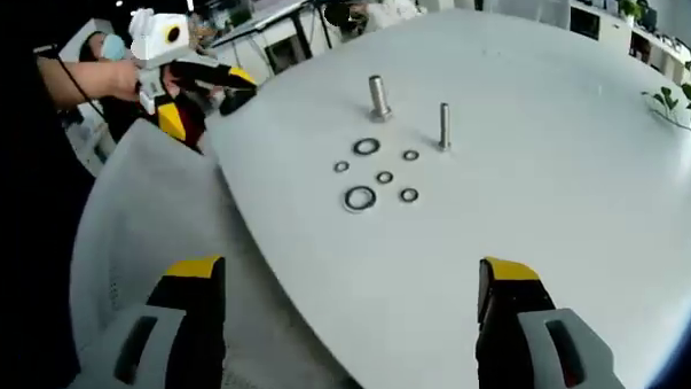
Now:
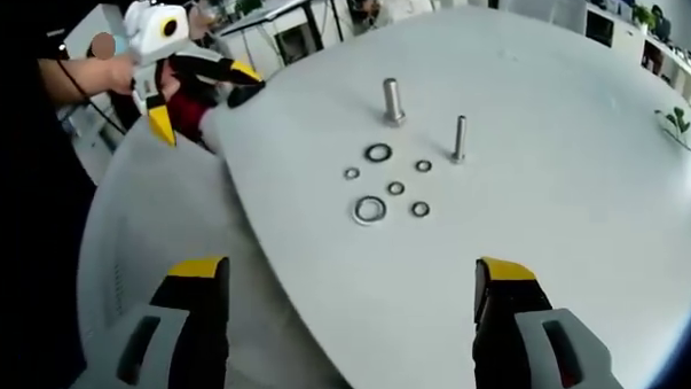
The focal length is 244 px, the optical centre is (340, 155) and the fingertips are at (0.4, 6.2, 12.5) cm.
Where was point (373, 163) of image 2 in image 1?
[362, 155]
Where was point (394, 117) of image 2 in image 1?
[381, 113]
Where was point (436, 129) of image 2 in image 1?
[422, 121]
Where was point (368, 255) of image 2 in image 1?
[359, 241]
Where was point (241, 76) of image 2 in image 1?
[238, 81]
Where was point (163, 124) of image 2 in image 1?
[173, 119]
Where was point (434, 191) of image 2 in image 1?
[422, 177]
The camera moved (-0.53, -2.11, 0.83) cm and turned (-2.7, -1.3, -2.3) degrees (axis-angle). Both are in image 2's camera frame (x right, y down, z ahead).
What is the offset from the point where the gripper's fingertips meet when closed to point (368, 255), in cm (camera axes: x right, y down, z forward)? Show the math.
Same point in image 1: (359, 241)
Lens distortion: too large to triangulate
Depth by eye ≈ 20.5 cm
Right of the camera ≈ 2.5 cm
Down from the camera ≈ 8.9 cm
Offset = (right, down, depth) − fingertips = (2.5, 8.9, 20.5) − (0.4, 6.2, 12.5) = (2.1, 2.7, 8.0) cm
Between the fingers? no
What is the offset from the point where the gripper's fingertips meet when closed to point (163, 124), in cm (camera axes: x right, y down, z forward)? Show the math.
Same point in image 1: (173, 119)
Lens distortion: too large to triangulate
Depth by eye ≈ 19.6 cm
Right of the camera ≈ -17.7 cm
Down from the camera ≈ -3.1 cm
Offset = (right, down, depth) − fingertips = (-17.7, -3.1, 19.6) − (0.4, 6.2, 12.5) = (-18.1, -9.3, 7.1) cm
Between the fingers? no
